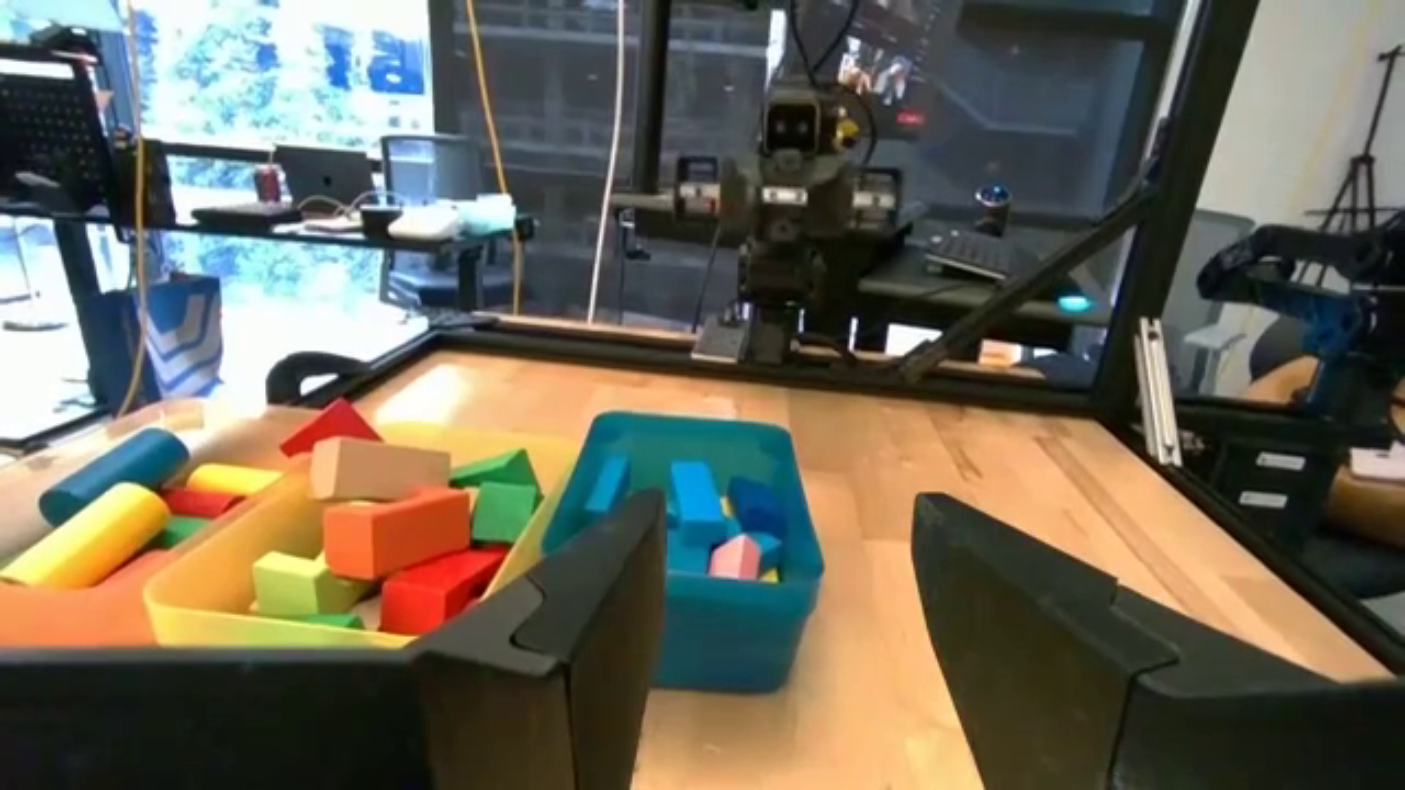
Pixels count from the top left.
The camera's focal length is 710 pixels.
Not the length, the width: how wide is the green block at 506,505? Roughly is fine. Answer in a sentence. To grasp the green block at 506,505, the gripper must open about 3 cm.
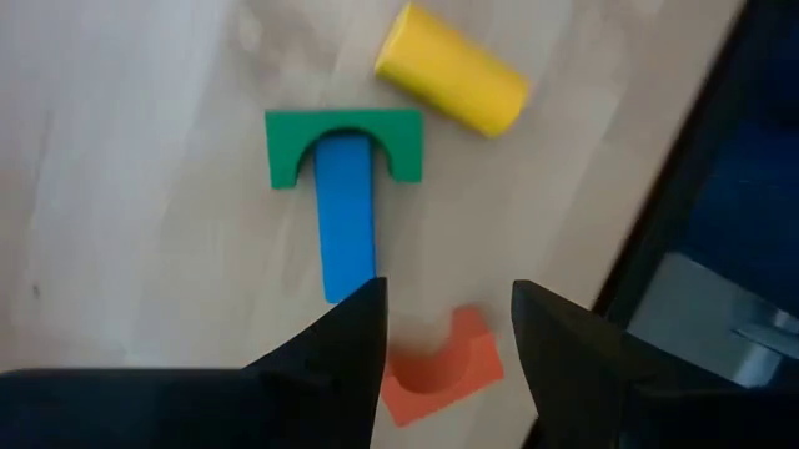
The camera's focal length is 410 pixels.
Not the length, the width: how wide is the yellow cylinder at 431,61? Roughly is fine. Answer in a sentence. To grasp the yellow cylinder at 431,61, the gripper must open about 3 cm.
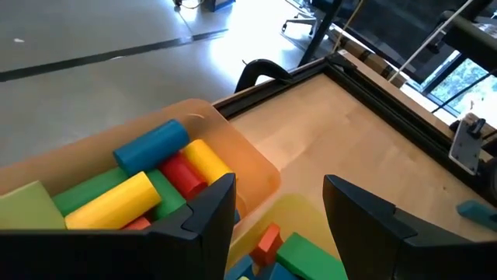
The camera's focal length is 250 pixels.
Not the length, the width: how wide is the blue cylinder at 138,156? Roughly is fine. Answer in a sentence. To grasp the blue cylinder at 138,156, the gripper must open about 3 cm.
